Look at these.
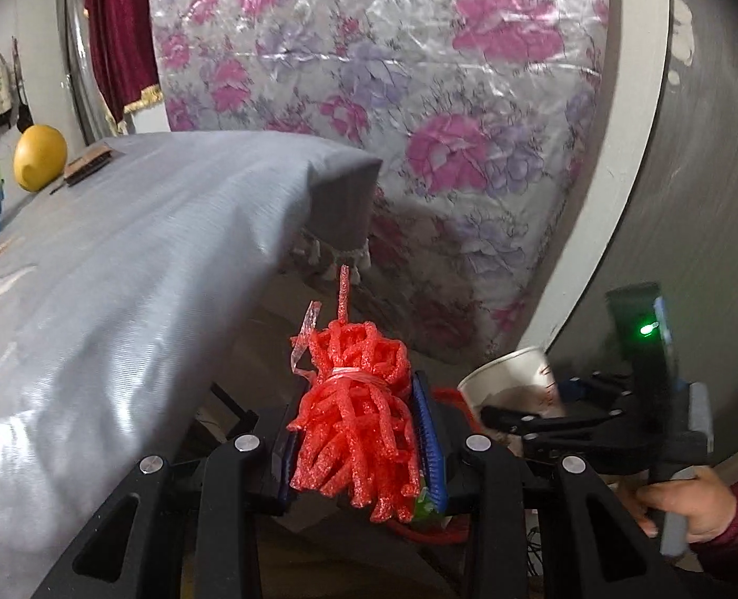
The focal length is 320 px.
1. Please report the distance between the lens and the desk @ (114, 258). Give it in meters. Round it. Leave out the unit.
0.15
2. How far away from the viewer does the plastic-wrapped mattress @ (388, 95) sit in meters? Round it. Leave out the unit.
0.33
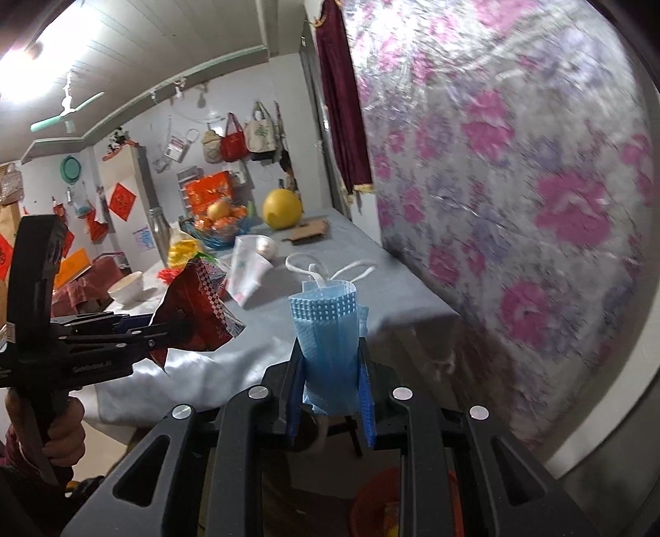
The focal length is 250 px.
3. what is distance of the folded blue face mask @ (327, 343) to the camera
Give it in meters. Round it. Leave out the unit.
0.11
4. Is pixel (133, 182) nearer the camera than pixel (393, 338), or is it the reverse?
pixel (393, 338)
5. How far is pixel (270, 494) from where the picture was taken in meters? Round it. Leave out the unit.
0.22
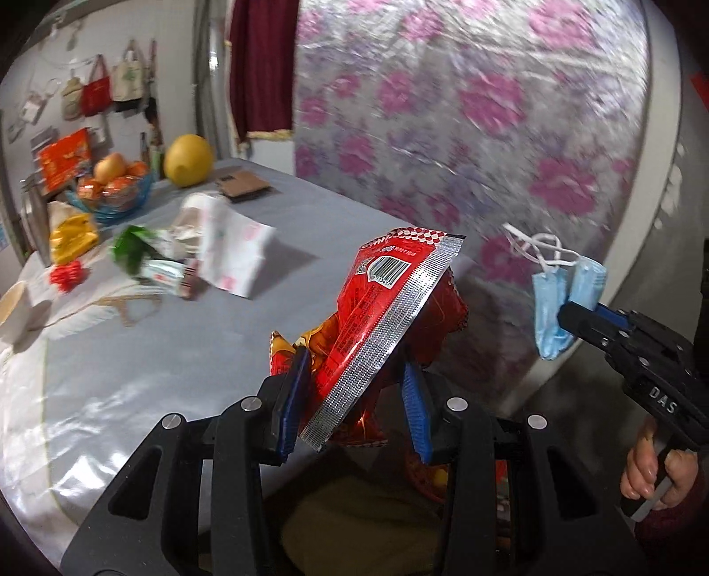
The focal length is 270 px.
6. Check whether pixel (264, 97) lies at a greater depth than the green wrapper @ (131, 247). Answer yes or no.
Yes
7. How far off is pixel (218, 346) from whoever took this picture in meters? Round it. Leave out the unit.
0.22
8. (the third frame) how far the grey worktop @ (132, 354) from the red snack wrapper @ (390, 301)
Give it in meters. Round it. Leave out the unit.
0.26
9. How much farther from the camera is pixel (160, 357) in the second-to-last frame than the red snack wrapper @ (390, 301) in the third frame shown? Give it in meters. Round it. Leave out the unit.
0.06
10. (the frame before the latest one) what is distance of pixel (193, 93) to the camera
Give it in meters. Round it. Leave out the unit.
1.91
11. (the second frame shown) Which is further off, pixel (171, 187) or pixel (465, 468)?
pixel (171, 187)
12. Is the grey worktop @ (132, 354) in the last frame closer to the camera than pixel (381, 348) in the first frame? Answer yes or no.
No
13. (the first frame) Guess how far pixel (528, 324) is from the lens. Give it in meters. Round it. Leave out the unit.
0.53
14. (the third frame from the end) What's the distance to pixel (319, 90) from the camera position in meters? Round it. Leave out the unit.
0.38
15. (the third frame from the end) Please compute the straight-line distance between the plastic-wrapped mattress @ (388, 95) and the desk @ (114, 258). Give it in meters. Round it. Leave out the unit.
0.33
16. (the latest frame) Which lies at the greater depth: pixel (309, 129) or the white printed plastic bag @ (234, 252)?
pixel (309, 129)
